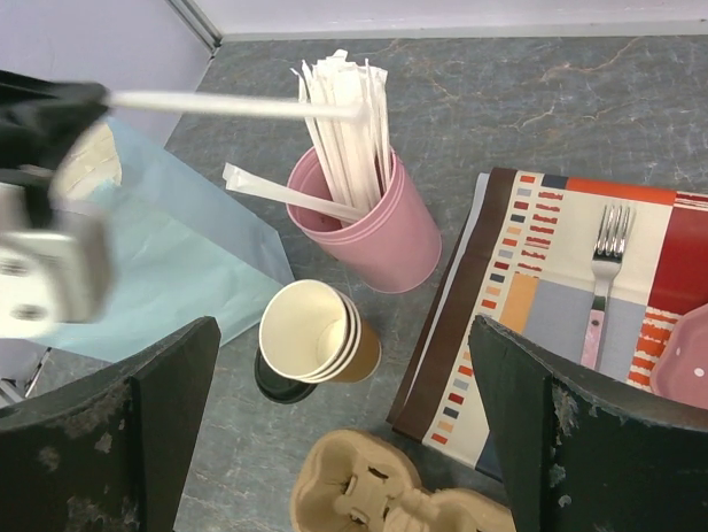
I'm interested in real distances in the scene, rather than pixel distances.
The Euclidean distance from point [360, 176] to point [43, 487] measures 37 cm.
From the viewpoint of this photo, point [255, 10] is 77 cm away.
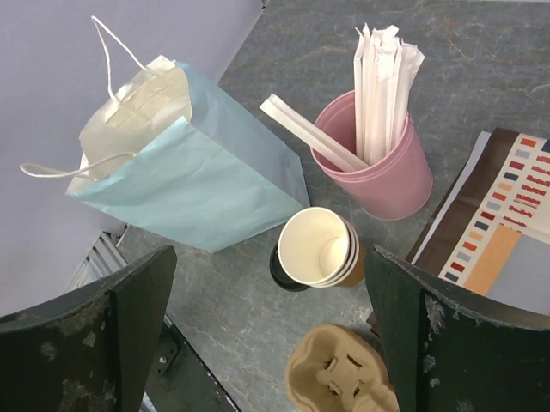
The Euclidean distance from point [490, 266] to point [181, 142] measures 37 cm.
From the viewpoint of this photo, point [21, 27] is 57 cm away.
